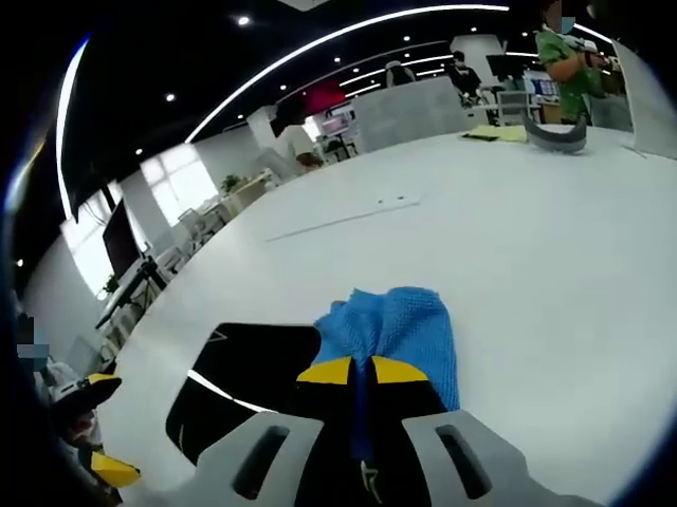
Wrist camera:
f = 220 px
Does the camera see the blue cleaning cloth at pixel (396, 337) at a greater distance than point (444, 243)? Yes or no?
no
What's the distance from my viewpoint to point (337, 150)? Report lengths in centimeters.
414.5
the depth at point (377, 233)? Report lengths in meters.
0.265
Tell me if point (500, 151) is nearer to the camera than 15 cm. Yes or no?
no
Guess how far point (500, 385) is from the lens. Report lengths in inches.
3.5
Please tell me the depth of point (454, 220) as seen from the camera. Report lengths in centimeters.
22.7
